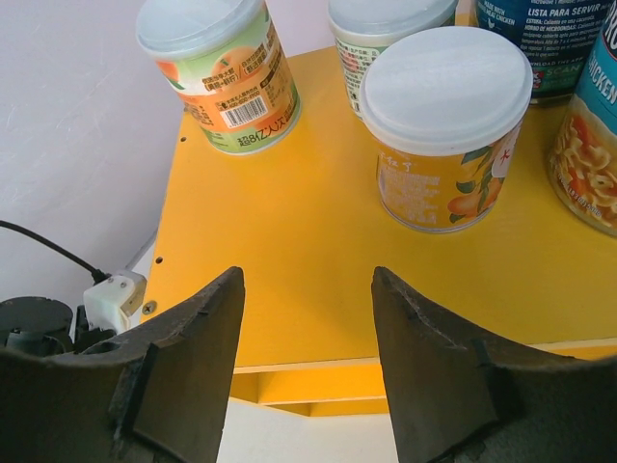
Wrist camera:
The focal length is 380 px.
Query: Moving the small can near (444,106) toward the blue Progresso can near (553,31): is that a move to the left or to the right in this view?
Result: Right
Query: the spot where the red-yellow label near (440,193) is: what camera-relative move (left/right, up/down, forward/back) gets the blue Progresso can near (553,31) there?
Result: Left by 6.0 centimeters, down by 7.9 centimeters, back by 1.4 centimeters
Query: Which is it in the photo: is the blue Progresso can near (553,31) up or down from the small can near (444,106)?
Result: Up
